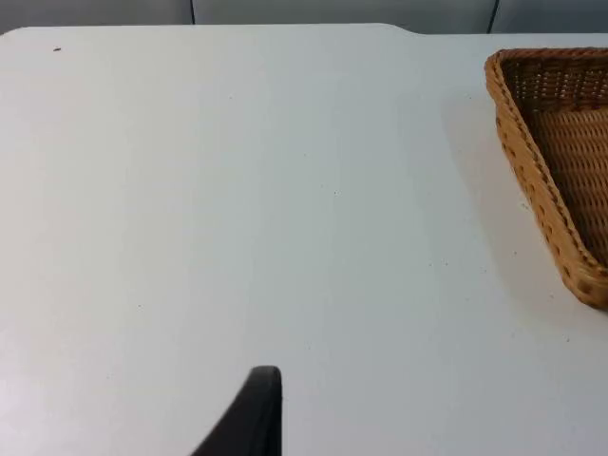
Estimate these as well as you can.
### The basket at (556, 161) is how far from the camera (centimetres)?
It's about 56.5 cm away.

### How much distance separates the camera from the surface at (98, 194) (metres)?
Close to 0.521 m.

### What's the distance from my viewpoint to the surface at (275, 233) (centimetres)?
I'd say 49.8 cm.

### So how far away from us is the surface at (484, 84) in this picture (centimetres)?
The depth is 64.8 cm.

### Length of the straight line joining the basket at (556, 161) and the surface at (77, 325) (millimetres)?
Looks like 451 mm.

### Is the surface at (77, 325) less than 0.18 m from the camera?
No

